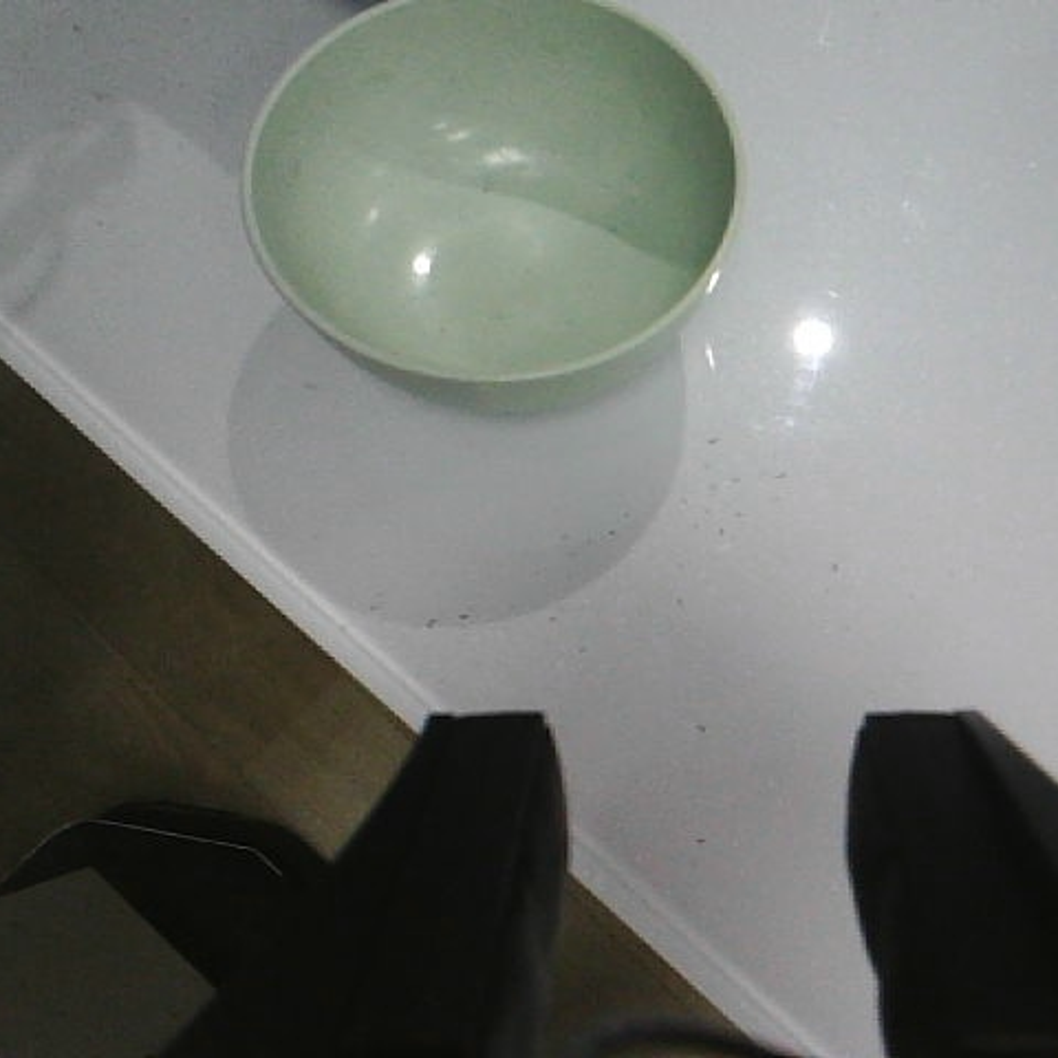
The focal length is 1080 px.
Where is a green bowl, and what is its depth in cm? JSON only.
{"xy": [490, 186], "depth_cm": 34.5}
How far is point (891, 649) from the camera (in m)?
0.309
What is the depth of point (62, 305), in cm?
33.6
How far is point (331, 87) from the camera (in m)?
0.304
